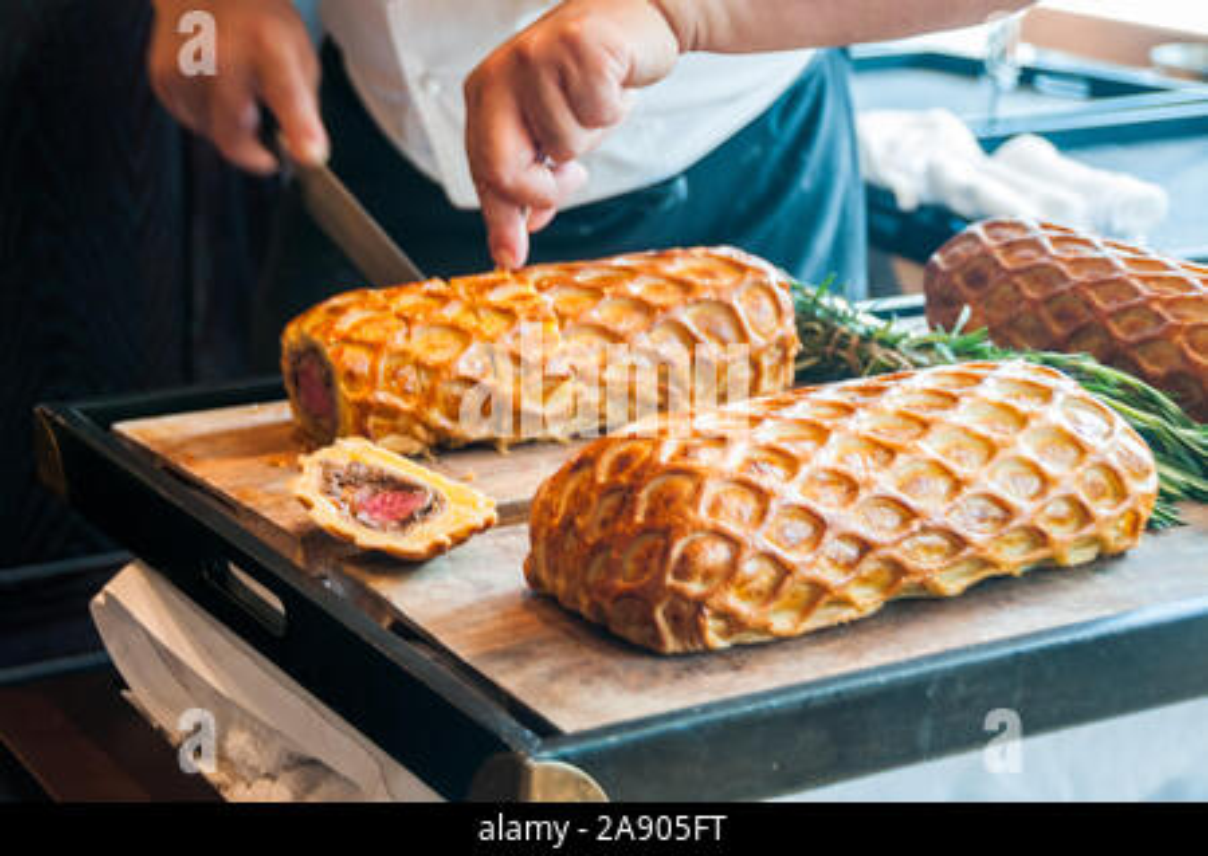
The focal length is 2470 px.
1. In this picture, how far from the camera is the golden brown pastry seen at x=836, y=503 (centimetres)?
95.8cm
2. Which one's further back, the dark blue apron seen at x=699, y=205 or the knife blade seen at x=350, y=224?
the dark blue apron
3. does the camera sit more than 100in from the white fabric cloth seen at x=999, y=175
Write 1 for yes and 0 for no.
0
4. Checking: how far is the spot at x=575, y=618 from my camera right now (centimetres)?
96.8cm
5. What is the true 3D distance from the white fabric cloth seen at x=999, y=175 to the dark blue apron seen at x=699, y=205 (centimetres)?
35.3cm
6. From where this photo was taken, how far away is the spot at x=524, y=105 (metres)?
1.081m
